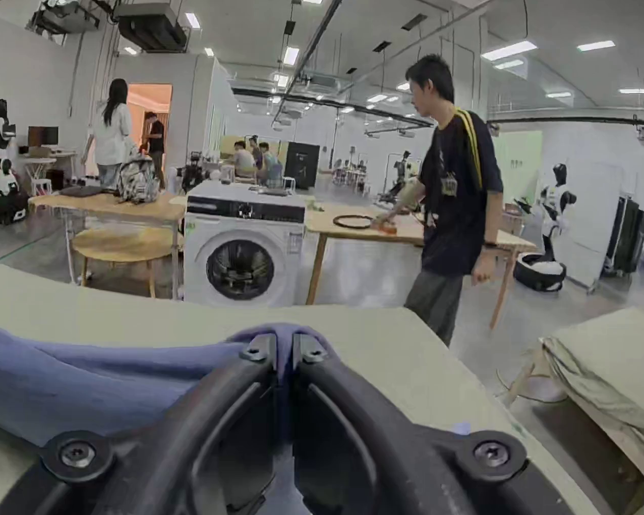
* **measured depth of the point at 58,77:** 320.7 cm
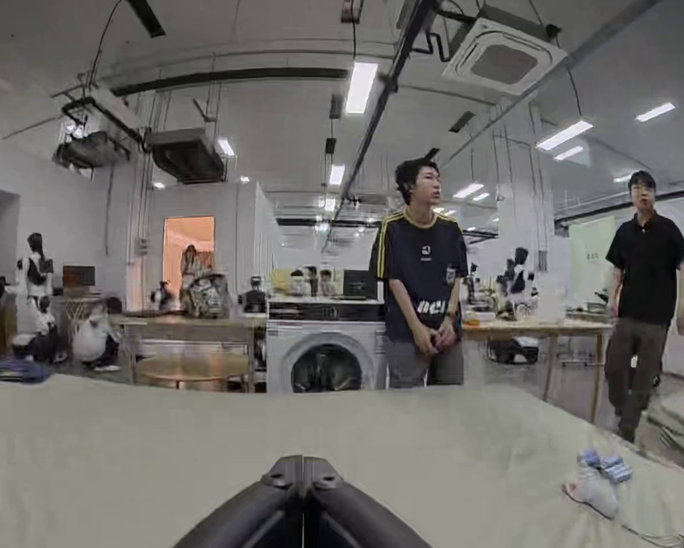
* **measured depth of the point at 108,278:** 511.4 cm
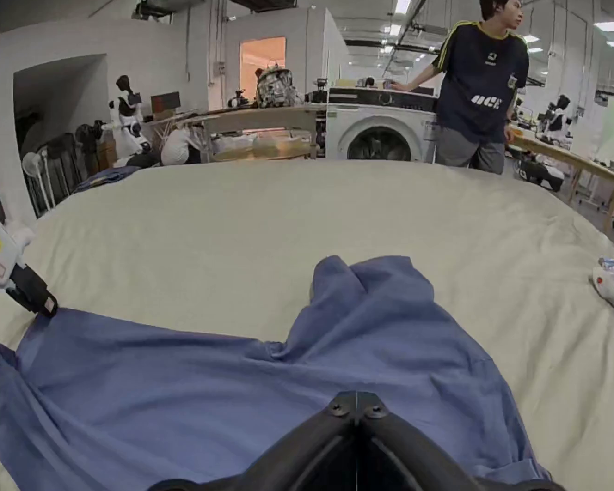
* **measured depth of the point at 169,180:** 80.8 cm
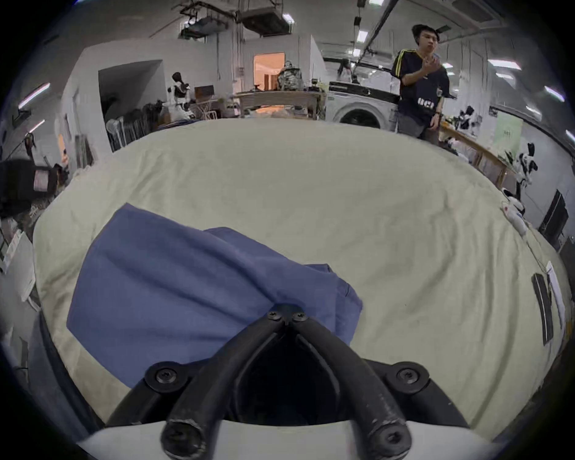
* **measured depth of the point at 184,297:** 11.0 cm
